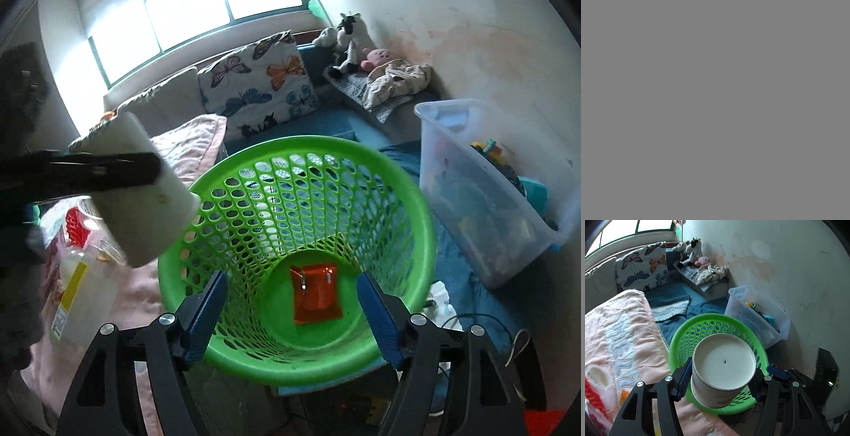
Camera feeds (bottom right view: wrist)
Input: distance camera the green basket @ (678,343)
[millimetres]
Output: About 218 millimetres
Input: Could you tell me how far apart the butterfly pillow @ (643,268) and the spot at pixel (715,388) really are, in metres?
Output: About 1.073 metres
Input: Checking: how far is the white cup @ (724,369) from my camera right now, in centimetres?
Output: About 7.5 centimetres
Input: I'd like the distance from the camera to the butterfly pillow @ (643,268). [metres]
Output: About 0.607 metres
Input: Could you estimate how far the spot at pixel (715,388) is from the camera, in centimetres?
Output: About 6.3 centimetres
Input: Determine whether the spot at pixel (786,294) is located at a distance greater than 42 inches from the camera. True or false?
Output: False
